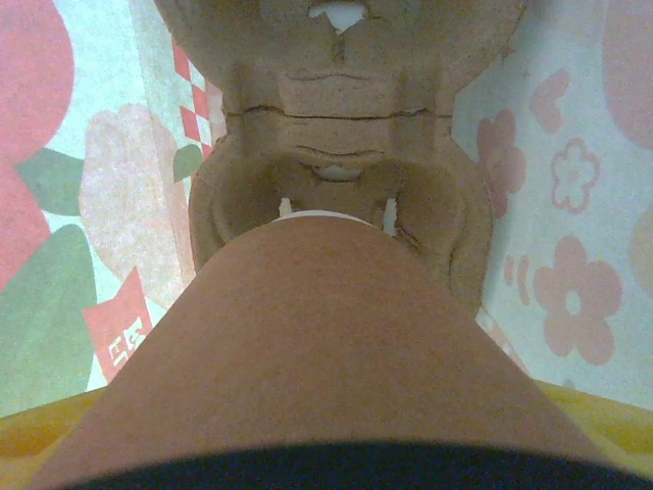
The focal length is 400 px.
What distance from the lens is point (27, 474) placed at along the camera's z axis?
55 mm

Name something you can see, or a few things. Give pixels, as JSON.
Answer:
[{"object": "brown moulded cup tray", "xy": [246, 203]}, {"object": "takeout coffee", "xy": [315, 347]}]

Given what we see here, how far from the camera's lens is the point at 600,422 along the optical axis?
6.9 centimetres

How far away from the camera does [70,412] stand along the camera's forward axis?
72mm

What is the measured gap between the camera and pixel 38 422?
0.071m
